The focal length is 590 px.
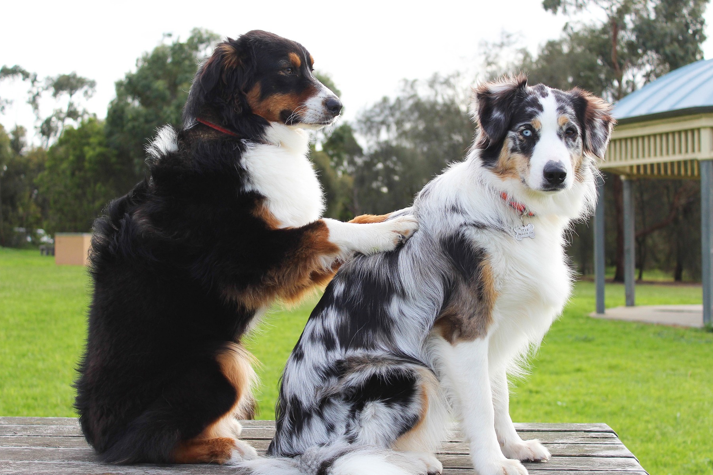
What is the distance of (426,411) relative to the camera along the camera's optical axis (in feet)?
8.61

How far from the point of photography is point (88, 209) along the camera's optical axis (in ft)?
134

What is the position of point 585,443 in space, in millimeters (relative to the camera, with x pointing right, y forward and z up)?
(1299, 3351, -1168)

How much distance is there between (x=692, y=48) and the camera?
26900mm

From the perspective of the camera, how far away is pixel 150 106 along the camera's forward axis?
31413mm

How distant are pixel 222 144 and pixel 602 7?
2910 centimetres

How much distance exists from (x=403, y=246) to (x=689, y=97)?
10666 millimetres

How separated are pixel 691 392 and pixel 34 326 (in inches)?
420

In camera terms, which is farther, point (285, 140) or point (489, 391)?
point (285, 140)

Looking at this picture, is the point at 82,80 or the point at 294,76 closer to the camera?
the point at 294,76

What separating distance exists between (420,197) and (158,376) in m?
1.56

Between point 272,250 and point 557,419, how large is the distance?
4.68 meters

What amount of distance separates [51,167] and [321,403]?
51593 millimetres

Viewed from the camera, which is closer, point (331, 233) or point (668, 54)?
point (331, 233)

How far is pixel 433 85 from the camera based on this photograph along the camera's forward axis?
107 ft

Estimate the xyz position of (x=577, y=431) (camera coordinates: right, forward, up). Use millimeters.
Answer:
(1352, 3613, -1187)

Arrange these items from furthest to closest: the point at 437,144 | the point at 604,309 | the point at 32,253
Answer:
the point at 32,253 → the point at 437,144 → the point at 604,309

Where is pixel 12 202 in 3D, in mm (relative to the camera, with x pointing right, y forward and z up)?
(-32317, 55707, 3334)

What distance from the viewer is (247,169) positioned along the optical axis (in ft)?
9.86

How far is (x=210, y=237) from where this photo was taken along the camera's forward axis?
289 cm

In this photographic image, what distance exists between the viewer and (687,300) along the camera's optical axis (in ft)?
52.7

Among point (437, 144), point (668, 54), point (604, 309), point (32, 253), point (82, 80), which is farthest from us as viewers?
point (82, 80)

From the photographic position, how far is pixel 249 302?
2.97m
